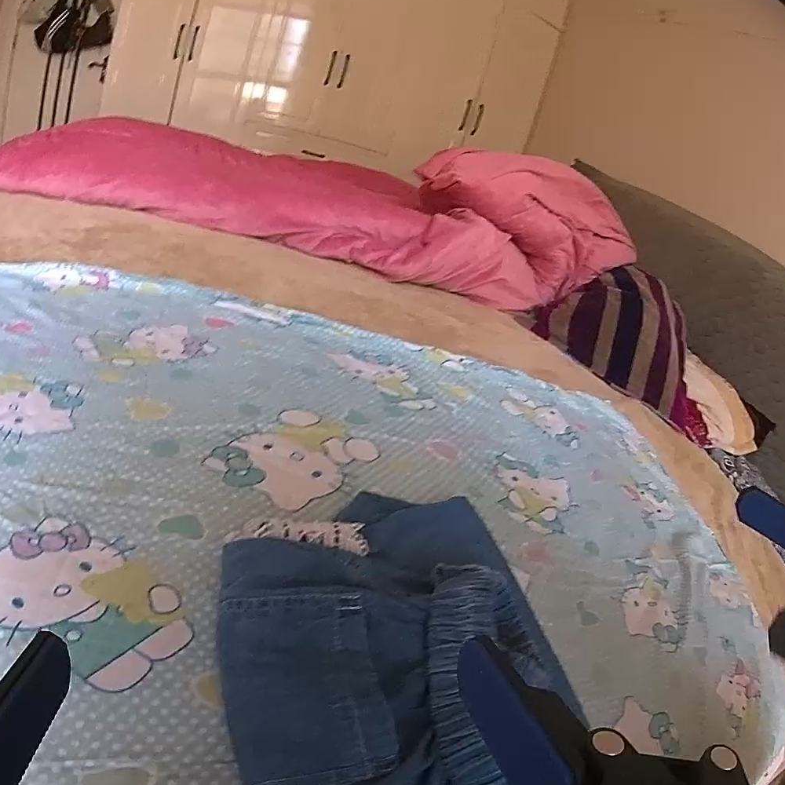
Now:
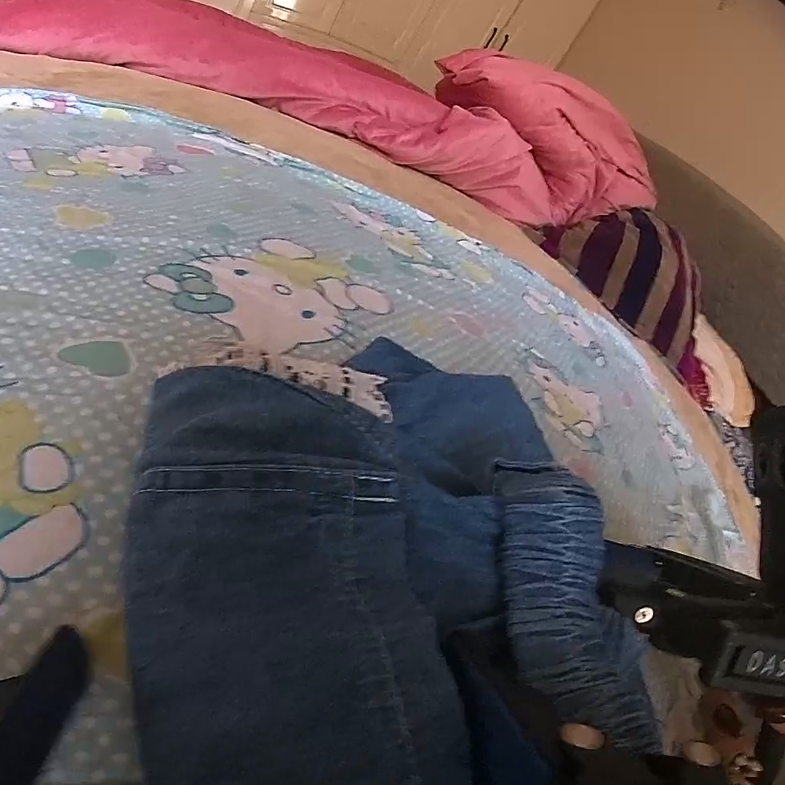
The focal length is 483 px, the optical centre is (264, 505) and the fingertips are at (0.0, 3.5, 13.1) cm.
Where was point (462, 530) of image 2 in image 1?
[402, 618]
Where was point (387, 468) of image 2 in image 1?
[359, 587]
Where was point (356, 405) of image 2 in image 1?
[342, 548]
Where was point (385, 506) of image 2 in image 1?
[355, 611]
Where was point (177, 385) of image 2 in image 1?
[237, 550]
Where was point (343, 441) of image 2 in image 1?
[334, 574]
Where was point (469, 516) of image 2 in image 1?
[407, 610]
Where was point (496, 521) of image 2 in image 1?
[425, 611]
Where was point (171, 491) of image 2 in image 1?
[241, 611]
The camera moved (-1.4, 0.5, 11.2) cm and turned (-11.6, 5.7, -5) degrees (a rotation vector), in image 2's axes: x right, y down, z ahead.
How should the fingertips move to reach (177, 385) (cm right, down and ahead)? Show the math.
Same point in image 1: (237, 550)
Lens distortion: too large to triangulate
Estimated depth ~ 13.4 cm
Right of the camera ~ -2.5 cm
Down from the camera ~ -3.5 cm
Offset = (right, down, depth) - fingertips = (-2.5, -3.5, 13.4) - (0.0, 3.5, 13.1) = (-2.5, -7.0, 0.3) cm
Would closing now pinch that exact spot? no
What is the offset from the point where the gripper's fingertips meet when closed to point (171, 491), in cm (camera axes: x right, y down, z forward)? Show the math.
Same point in image 1: (241, 611)
Lens distortion: too large to triangulate
Estimated depth ~ 11.4 cm
Right of the camera = (x - centre x) * depth / focal length = (171 - 264) * 11.4 / 483 = -2.2 cm
Down from the camera = (y - centre y) * depth / focal length = (491 - 505) * 11.4 / 483 = -0.3 cm
Offset = (right, down, depth) - fingertips = (-2.2, -0.3, 11.4) - (0.0, 3.5, 13.1) = (-2.2, -3.8, -1.7) cm
Would closing now pinch that exact spot? no
